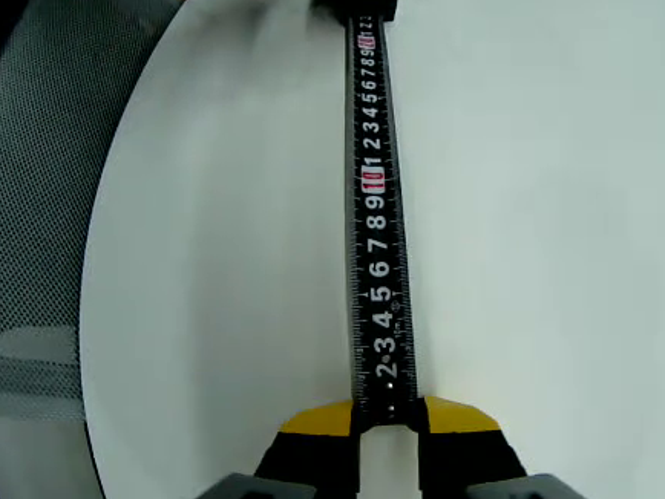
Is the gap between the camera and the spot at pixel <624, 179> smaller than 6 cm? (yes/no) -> no
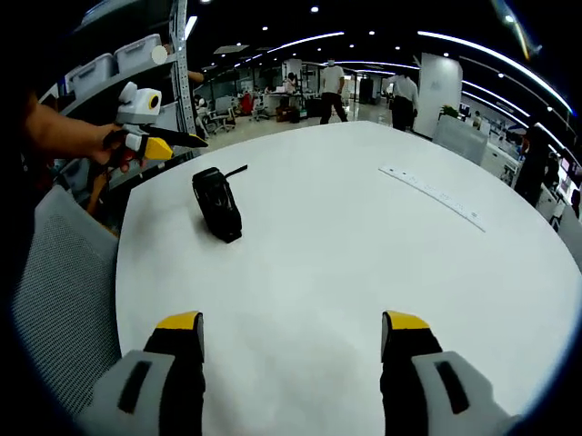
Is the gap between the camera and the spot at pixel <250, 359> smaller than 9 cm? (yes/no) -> no
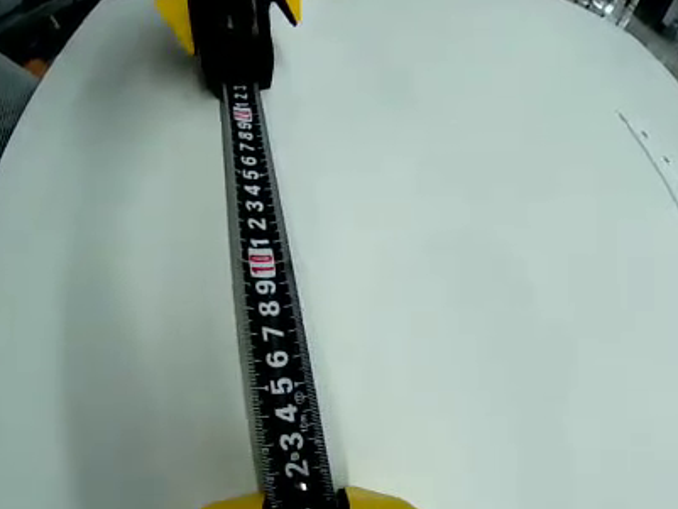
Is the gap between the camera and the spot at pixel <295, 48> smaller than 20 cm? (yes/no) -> no
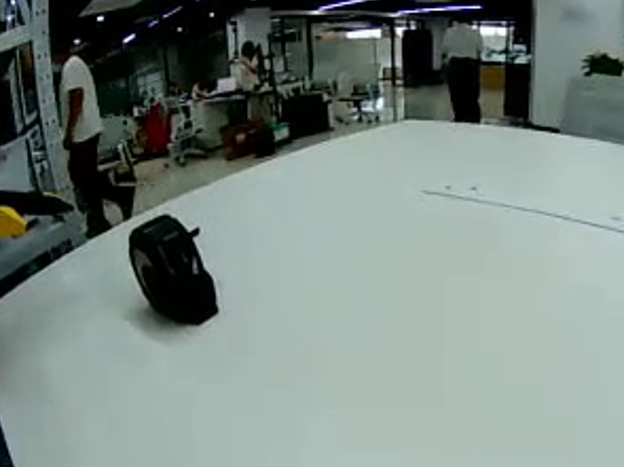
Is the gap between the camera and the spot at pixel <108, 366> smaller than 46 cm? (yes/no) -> yes
